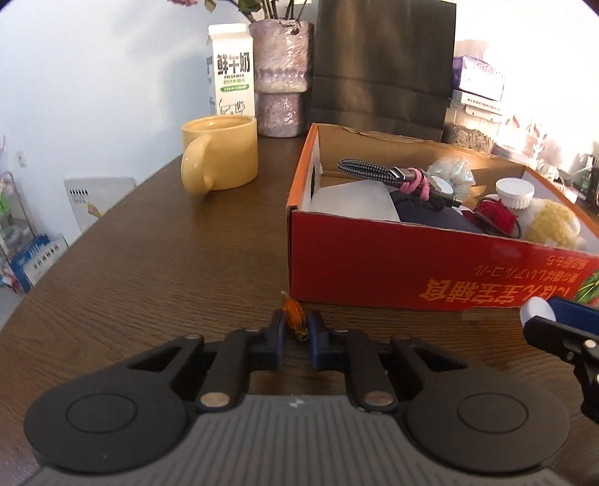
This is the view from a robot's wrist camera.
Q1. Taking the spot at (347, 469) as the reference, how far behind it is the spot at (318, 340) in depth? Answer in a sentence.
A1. Measured from the camera, the spot at (318, 340) sits behind the spot at (347, 469) by 2.5 inches.

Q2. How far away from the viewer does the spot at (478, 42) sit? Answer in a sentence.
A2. The distance between the lens and the spot at (478, 42) is 12.9 inches.

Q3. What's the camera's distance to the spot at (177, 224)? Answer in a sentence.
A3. The camera is separated from the spot at (177, 224) by 10.4 inches.

